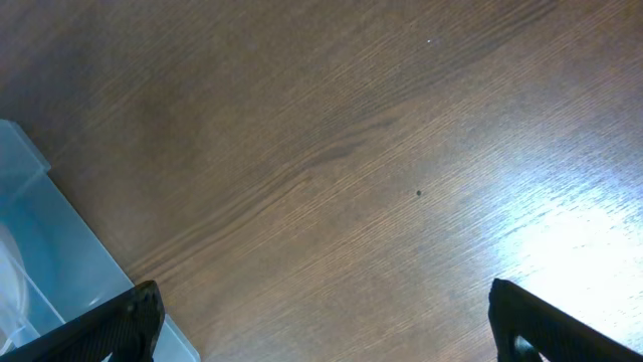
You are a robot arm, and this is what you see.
What is the distance between the camera and the surface at (258, 124), in cm? -> 32.7 cm
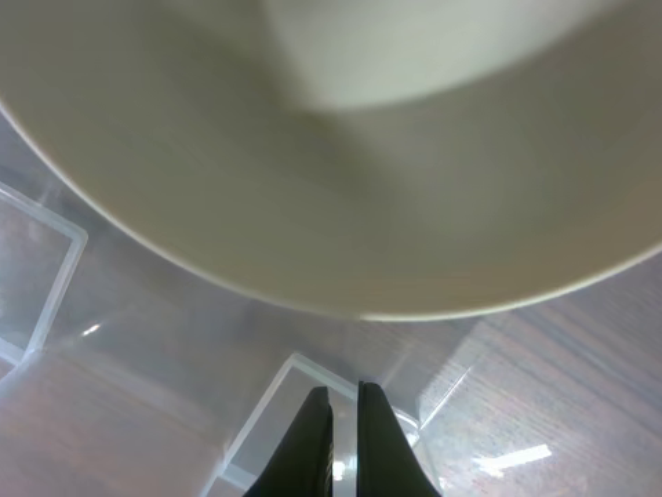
What is the distance between the camera and the surface at (586, 454), in cm? -> 20.7 cm
